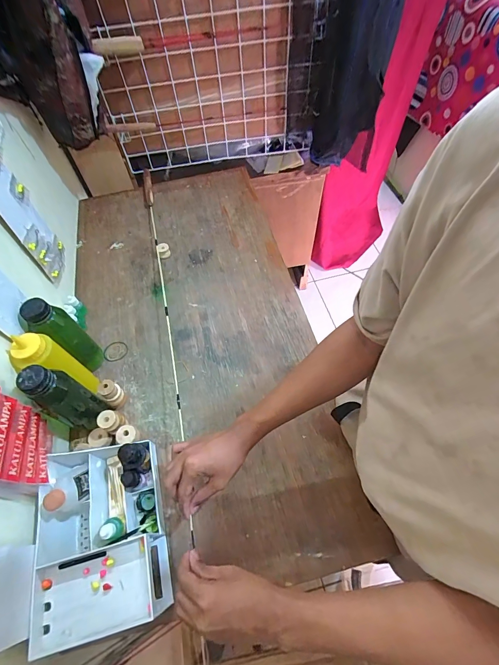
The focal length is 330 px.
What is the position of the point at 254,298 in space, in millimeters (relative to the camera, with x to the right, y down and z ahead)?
(12, -75, 733)

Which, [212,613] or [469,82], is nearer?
[212,613]

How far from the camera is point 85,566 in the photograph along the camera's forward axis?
42.4 cm

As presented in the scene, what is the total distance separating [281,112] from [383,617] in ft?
3.662

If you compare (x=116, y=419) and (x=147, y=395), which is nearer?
(x=116, y=419)

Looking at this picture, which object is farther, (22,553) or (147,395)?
(147,395)

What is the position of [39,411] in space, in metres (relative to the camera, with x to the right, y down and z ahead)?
(-0.307, 0.115, 0.479)

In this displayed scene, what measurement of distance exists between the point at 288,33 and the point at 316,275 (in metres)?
0.996

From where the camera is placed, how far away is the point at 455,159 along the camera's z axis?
0.779 ft

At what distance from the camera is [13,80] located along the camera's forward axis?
59.7cm

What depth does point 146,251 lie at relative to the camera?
834 mm

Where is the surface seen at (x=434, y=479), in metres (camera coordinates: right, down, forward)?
(0.166, 0.132, 0.295)

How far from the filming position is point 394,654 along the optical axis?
0.967ft

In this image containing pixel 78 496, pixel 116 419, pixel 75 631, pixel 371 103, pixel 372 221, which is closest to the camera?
pixel 75 631

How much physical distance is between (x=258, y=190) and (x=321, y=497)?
0.951 metres

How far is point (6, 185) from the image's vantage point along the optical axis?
54.0 centimetres

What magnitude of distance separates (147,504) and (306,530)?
255 mm

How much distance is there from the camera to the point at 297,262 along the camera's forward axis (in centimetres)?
147.4

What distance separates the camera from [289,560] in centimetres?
48.6

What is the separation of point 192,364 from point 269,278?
0.870 feet

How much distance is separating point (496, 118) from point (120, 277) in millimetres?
733

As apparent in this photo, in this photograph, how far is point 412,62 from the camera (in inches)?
55.21

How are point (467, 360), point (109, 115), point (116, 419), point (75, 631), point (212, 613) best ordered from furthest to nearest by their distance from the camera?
1. point (109, 115)
2. point (116, 419)
3. point (75, 631)
4. point (212, 613)
5. point (467, 360)
